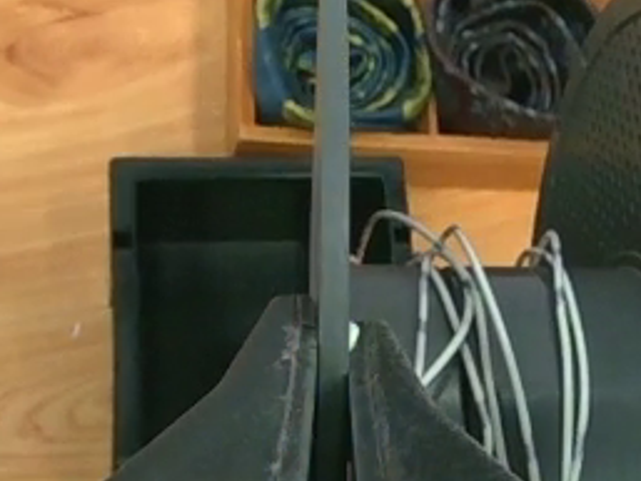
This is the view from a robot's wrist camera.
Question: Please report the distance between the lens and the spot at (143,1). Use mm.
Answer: about 539mm

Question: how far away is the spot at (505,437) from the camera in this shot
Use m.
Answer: about 0.179m

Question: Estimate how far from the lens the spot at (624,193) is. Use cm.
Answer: about 21.4cm

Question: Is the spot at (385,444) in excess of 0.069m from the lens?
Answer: yep

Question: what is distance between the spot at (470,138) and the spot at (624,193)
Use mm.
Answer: about 281mm

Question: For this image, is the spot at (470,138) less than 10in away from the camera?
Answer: nope

